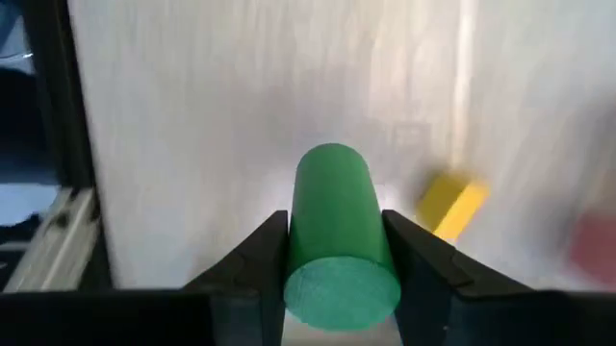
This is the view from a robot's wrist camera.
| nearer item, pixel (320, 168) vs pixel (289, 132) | pixel (320, 168) |
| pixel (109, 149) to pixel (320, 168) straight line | 128 millimetres |
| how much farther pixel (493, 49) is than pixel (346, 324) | 61 millimetres |
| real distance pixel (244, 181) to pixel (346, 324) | 103 millimetres |
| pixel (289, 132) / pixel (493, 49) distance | 103 millimetres |
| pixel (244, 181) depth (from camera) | 168 millimetres |
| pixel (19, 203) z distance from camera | 180 millimetres |
